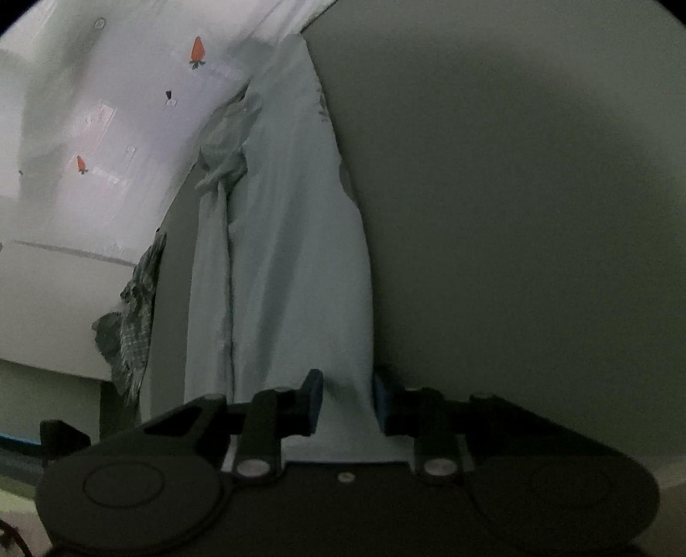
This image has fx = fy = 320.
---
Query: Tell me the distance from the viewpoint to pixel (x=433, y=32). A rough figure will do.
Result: I'd say 204 mm.
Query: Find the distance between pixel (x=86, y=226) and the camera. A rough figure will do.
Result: Maybe 726 mm.
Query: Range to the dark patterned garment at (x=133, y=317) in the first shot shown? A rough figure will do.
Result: Roughly 597 mm.
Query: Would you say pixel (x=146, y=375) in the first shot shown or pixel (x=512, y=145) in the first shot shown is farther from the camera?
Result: Pixel (x=146, y=375) in the first shot shown is farther.
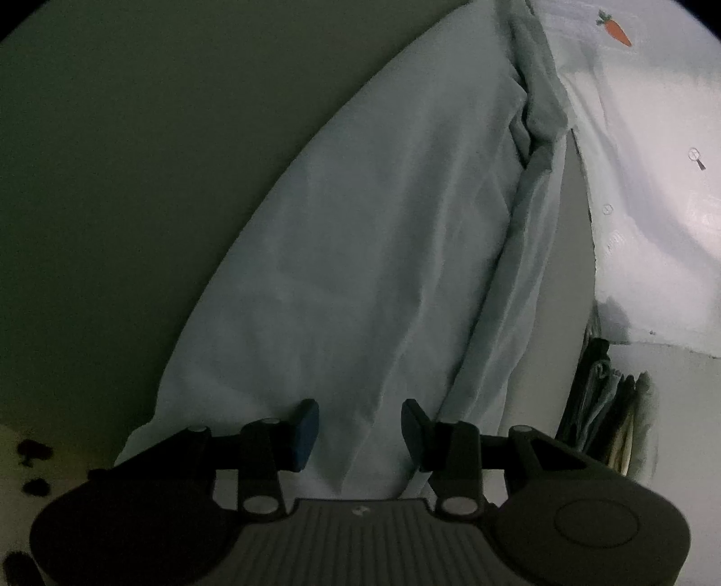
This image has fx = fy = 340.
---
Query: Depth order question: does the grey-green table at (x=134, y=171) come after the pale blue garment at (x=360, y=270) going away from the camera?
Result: No
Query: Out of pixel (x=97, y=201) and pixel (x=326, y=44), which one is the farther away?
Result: Pixel (x=326, y=44) is the more distant one.
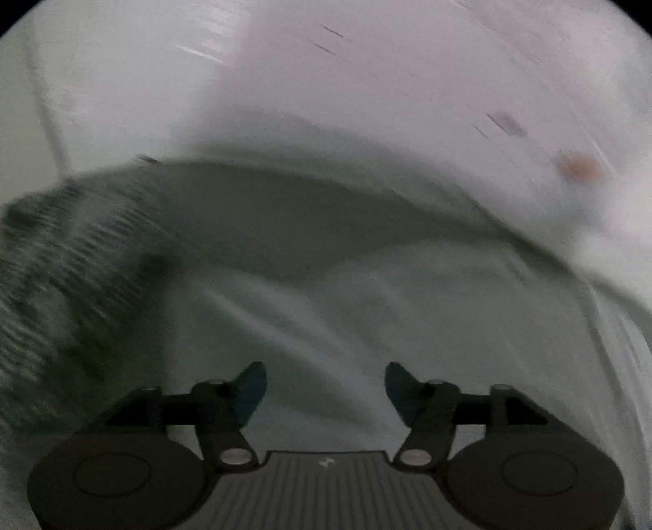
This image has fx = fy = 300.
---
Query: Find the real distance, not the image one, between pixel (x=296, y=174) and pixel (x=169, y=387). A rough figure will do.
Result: ~240 mm
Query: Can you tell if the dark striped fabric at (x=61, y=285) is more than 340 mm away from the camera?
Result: No
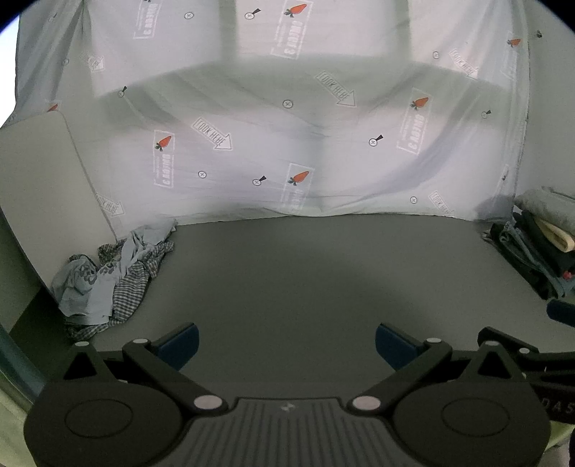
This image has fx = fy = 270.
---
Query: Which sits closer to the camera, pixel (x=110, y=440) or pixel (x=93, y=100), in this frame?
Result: Pixel (x=110, y=440) is closest.
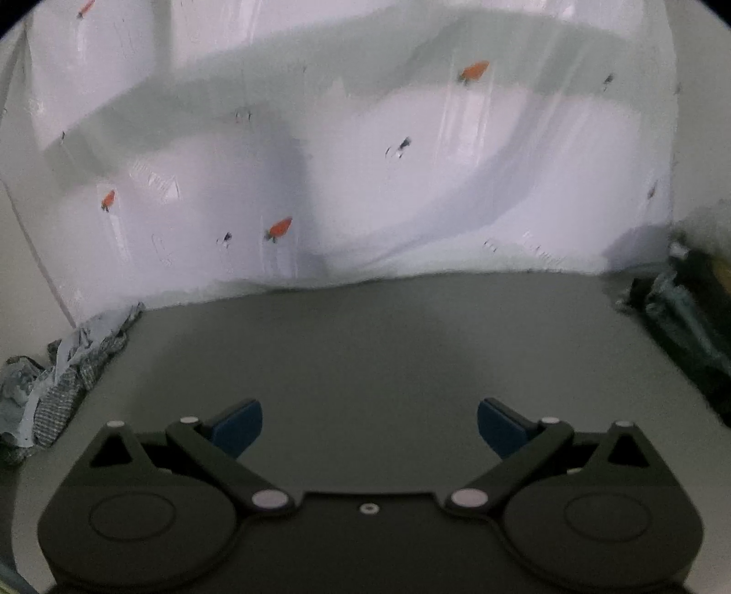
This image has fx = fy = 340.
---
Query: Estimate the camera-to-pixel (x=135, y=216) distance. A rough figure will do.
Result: That's 651 mm.
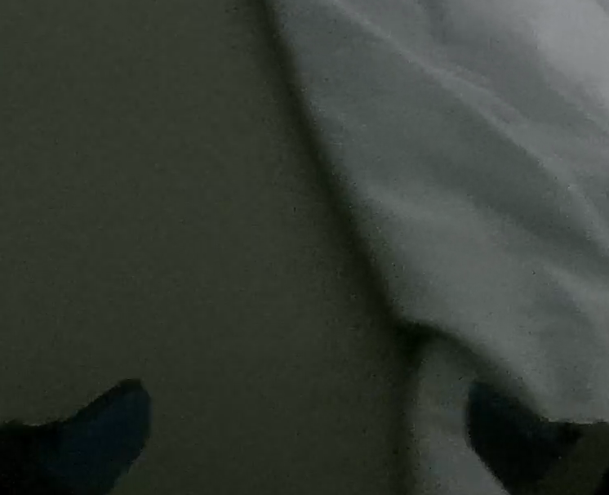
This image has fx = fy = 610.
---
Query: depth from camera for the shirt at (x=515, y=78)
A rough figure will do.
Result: 276 mm, roughly.
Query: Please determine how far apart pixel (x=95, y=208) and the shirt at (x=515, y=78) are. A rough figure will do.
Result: Roughly 206 mm.
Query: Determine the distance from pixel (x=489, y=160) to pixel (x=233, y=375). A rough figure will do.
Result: Straight line: 141 mm.
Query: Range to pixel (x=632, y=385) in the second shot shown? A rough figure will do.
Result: It's about 564 mm away.
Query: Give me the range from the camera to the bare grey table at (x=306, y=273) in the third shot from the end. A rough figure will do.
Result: It's 682 mm away.
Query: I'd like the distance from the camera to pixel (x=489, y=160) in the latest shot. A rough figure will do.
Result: I'd estimate 245 mm.
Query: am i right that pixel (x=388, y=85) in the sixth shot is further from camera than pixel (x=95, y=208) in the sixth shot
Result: Yes
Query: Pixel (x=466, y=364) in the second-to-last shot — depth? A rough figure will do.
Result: Its depth is about 462 mm.
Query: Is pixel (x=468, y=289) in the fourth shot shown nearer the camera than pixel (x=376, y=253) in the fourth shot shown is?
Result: Yes
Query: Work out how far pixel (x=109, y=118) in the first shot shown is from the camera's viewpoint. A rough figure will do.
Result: Somewhere near 483 mm.
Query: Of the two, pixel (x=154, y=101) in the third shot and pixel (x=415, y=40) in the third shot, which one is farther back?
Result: Probably pixel (x=154, y=101) in the third shot.
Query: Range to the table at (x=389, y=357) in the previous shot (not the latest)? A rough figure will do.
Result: Somewhere near 498 mm.
